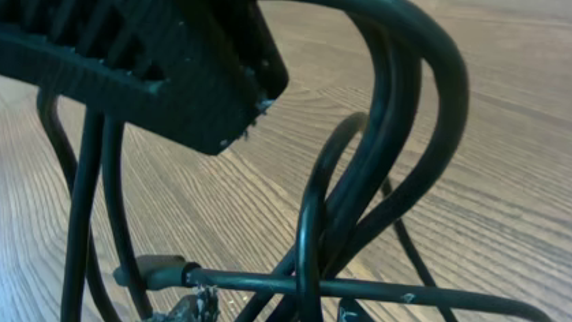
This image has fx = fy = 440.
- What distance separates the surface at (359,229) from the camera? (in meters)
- 0.089 m
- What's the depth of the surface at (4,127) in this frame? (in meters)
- 0.744 m
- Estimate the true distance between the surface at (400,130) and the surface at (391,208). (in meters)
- 0.023 m
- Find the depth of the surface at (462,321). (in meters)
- 0.270 m
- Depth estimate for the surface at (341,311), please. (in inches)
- 3.3 in
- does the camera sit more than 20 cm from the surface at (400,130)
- Nope
